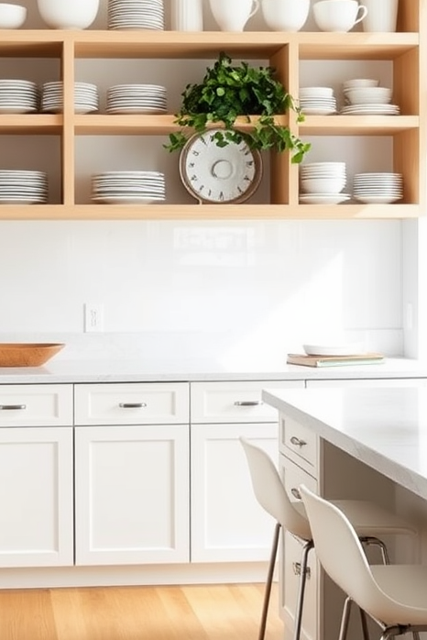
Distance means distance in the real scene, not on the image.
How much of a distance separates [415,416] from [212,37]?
2112 millimetres

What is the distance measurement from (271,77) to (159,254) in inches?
35.5

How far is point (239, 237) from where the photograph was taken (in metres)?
5.15

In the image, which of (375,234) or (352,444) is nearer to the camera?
(352,444)

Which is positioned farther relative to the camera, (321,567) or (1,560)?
(1,560)

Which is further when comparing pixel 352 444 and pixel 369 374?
pixel 369 374

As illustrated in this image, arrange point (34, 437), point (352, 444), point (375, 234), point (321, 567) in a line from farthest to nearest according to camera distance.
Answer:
point (375, 234)
point (34, 437)
point (321, 567)
point (352, 444)

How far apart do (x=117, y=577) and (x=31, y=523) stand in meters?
0.44

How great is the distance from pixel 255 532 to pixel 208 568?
9.6 inches

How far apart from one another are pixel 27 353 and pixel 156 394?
552 millimetres

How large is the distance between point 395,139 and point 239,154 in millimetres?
720

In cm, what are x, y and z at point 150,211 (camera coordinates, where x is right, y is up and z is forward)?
(-25, 44, 470)

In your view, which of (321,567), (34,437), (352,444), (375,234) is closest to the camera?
(352,444)

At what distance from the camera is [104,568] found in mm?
4652

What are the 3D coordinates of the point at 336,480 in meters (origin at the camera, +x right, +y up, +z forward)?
(0.35, -0.45, 3.42)

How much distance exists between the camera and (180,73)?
16.4ft

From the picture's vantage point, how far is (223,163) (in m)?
4.95

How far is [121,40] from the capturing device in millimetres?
4600

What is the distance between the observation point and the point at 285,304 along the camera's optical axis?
520 centimetres

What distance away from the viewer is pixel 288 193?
4.81 metres

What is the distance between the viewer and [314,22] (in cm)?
513

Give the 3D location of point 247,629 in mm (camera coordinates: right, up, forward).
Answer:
(112, -1048, 4143)

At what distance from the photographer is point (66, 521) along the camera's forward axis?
449 cm
